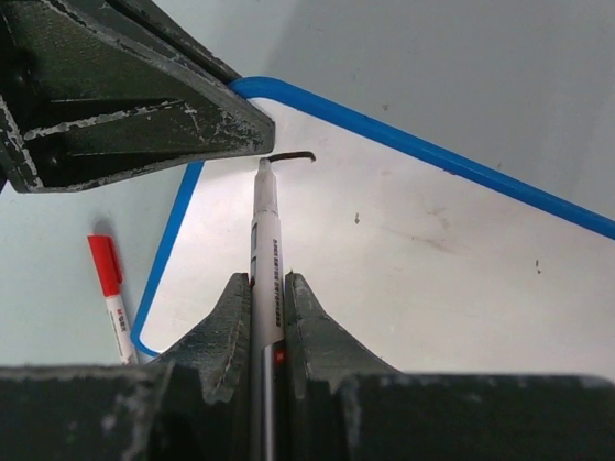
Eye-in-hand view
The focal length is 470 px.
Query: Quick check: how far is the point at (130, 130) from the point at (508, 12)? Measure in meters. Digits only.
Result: 0.349
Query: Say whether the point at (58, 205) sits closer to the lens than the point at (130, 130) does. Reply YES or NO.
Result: NO
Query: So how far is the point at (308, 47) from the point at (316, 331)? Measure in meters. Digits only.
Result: 0.293
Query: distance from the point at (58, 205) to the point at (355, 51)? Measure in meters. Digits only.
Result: 0.237
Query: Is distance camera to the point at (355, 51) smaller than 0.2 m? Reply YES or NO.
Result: NO
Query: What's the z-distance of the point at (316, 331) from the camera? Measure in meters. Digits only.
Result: 0.095
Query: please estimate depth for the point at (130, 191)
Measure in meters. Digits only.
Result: 0.312
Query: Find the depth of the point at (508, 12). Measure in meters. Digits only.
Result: 0.386
